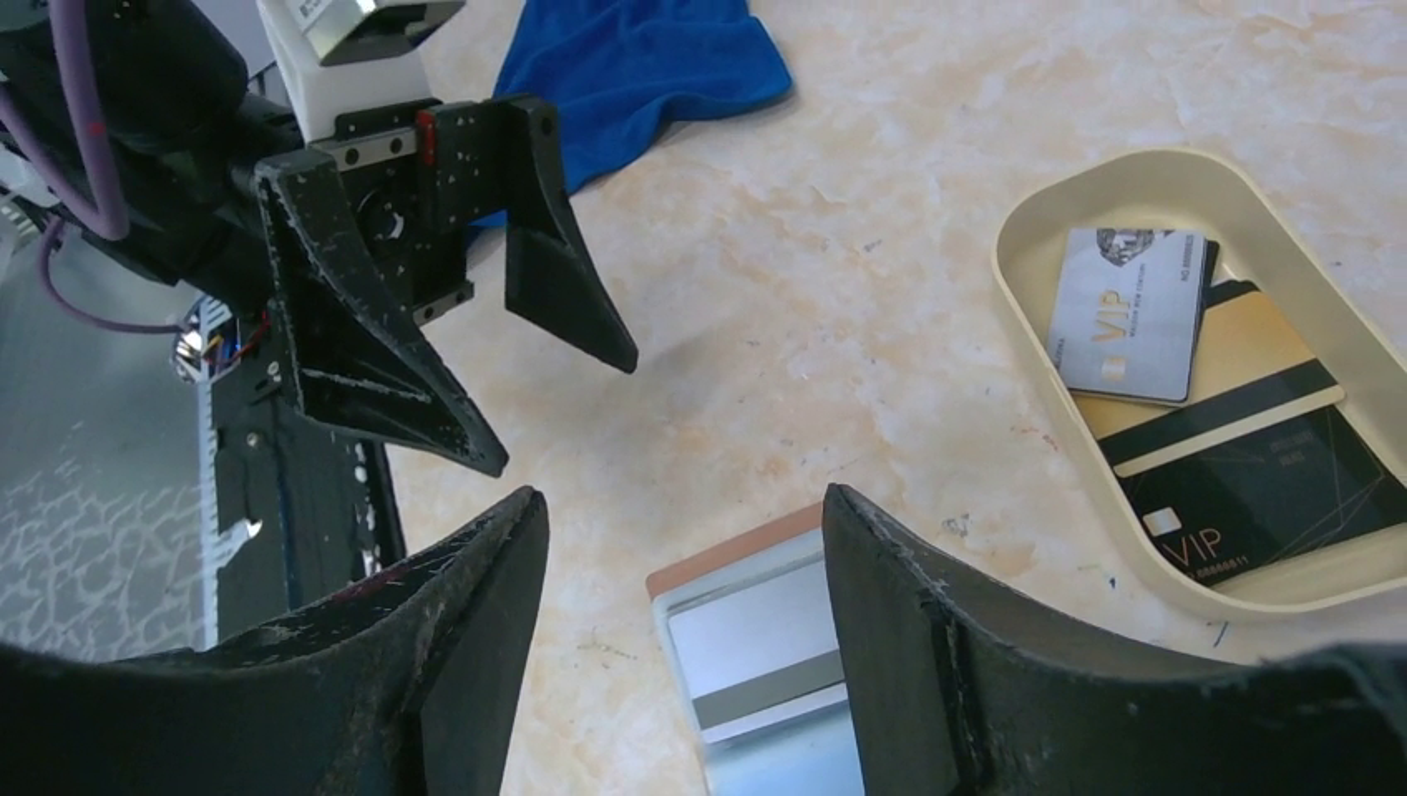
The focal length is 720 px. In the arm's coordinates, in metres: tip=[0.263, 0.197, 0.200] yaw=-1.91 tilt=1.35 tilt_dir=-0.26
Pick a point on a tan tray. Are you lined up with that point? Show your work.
Tan tray: pixel (1180, 189)
Going straight down, the gripper lands at: (833, 637)
Offset right in the picture ≈ 0.171 m
Offset up in the picture ≈ 0.174 m
Picture right, in the arm's axes = (cos(yaw), sin(yaw)) = (cos(-1.91), sin(-1.91)) = (-0.333, -0.943)
Picture up, in the arm's axes = (-sin(yaw), cos(yaw)) = (0.943, -0.333)
Move = offset right * picture right + offset up * picture up = 0.171 * (-0.333, -0.943) + 0.174 * (0.943, -0.333) = (0.107, -0.219) m
Target = tip + move = (0.263, 0.197) + (0.107, -0.219) = (0.370, -0.022) m
Distance to move = sqrt(0.107^2 + (-0.219)^2) = 0.244 m
Lined up (within 0.02 m)? 0.244 >= 0.02, so no
